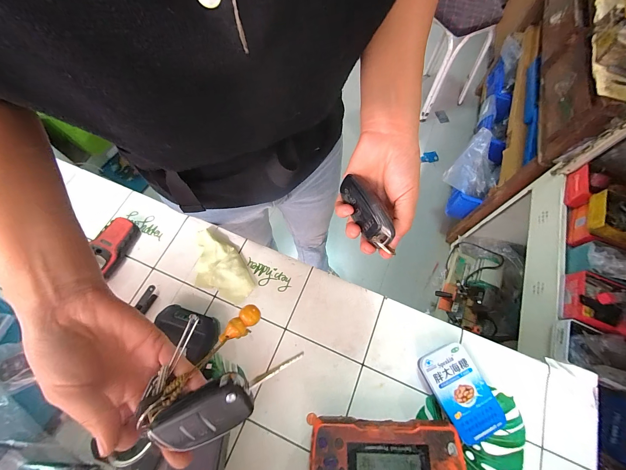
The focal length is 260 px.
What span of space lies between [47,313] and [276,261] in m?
0.275

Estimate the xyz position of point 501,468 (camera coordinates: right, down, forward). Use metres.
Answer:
(0.232, 0.288, 0.326)

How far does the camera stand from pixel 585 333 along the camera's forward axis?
1.588 ft

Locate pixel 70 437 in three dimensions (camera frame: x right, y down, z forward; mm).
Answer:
(-301, 251, 328)

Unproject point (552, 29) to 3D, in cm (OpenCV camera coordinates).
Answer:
(79.6, -68.3, 88.0)

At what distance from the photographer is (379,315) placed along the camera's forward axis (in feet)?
1.300

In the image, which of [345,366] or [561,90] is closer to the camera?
[345,366]

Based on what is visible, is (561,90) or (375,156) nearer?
(375,156)

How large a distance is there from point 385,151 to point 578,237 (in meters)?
0.621

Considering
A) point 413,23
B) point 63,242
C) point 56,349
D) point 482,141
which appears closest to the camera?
point 56,349

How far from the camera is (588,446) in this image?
1.081ft

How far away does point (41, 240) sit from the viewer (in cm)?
19.7

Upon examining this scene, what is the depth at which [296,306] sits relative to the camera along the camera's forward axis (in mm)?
402

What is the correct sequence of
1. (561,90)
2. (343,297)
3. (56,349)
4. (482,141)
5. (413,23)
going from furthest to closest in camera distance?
(482,141)
(561,90)
(343,297)
(413,23)
(56,349)

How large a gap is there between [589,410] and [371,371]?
28.6 cm

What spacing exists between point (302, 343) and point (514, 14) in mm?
1895

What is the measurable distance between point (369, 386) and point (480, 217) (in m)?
0.891

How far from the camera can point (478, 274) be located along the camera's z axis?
3.234 ft

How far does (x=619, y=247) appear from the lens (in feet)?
1.656

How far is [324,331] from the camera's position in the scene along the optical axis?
0.386 metres

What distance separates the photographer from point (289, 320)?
1.291 feet

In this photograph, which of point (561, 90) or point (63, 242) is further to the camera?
point (561, 90)

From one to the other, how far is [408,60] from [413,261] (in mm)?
1057
